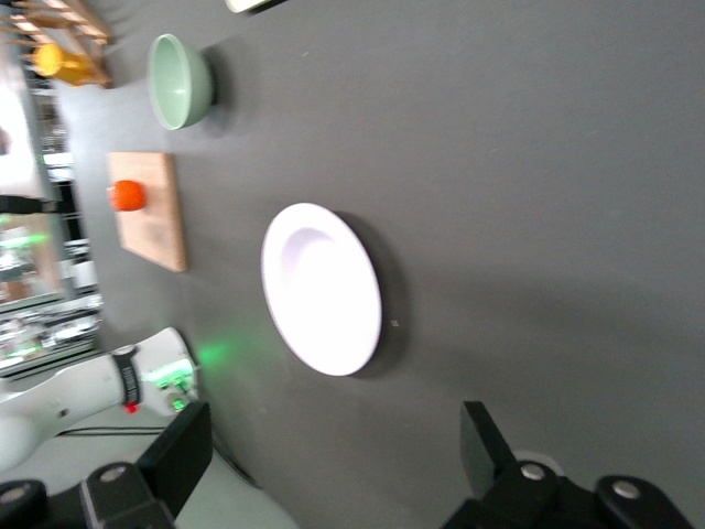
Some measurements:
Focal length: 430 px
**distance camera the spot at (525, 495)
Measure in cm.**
9.6 centimeters

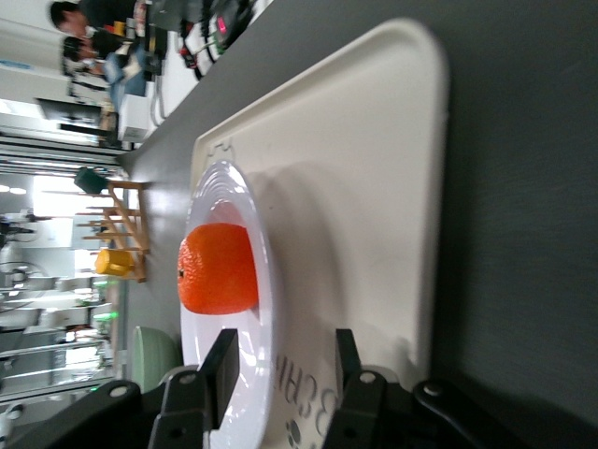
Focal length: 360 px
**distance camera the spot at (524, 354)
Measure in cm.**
11.3 centimeters

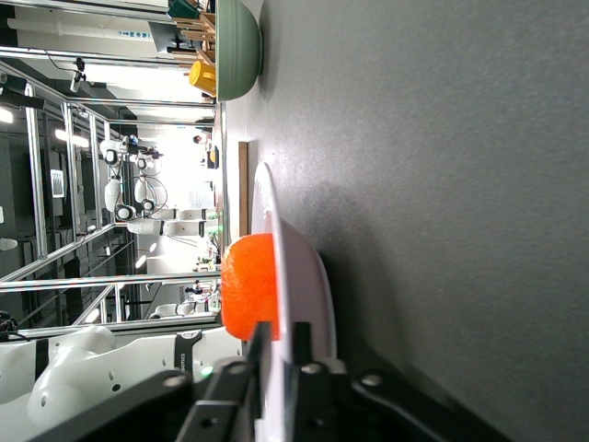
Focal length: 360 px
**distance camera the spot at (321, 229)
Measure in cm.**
22.5 centimeters

